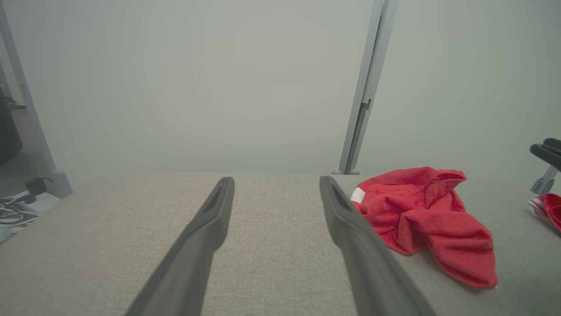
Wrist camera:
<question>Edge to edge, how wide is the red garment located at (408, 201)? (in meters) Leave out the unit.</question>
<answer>0.115</answer>
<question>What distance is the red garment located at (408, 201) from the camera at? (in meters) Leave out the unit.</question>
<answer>0.286</answer>
